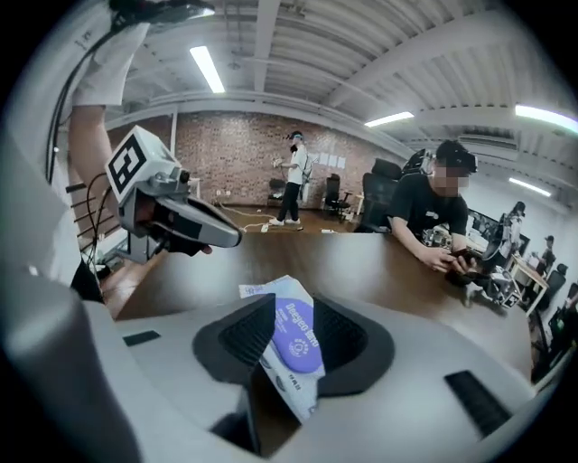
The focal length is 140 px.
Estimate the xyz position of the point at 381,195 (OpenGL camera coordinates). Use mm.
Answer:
(849, 301, -1100)

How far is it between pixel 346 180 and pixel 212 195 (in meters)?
3.811

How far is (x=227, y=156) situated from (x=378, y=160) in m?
3.194

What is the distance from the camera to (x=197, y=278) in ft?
0.807

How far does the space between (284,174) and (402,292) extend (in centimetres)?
354.0

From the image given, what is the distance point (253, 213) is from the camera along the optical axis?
3.096 m

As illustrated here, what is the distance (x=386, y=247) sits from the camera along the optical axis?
1.531 feet

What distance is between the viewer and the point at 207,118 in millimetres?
2442

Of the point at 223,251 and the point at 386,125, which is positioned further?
the point at 386,125

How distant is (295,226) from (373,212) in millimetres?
1803

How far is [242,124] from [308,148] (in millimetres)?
1764

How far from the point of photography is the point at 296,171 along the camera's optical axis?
2.281 m

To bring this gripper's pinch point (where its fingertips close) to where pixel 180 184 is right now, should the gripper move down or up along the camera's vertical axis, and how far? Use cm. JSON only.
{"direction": "up", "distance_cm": 11.3}

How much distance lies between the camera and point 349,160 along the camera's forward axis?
142.36 inches

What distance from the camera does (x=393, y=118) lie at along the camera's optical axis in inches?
68.38

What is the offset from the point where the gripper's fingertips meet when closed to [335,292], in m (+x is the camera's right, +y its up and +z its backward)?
(0.102, -0.080, -0.153)

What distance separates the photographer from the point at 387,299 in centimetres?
24.0

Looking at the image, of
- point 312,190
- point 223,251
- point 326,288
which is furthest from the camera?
point 312,190

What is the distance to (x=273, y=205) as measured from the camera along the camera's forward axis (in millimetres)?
3671

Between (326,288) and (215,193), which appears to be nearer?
(326,288)

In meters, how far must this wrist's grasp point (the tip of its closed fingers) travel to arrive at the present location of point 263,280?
0.182

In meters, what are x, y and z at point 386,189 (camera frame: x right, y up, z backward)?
(0.926, 0.370, -1.108)

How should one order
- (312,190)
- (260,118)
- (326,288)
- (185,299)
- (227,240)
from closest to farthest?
1. (227,240)
2. (185,299)
3. (326,288)
4. (260,118)
5. (312,190)

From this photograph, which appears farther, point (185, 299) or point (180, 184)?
point (185, 299)

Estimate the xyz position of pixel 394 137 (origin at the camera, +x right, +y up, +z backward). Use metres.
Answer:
(3.510, 3.033, -3.394)

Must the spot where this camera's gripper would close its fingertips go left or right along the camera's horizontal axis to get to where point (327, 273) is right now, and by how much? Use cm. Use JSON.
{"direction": "right", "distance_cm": 9.8}

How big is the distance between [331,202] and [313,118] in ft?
7.298
